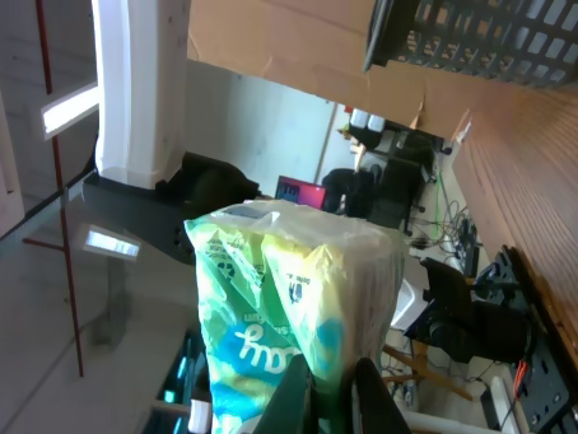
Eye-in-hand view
> Should the end effector go left or right so it's aligned with the packet at pixel <285, 299>?
Left
> Depth reading at the packet at pixel <285, 299>? Measure in cm.
About 8.5 centimeters
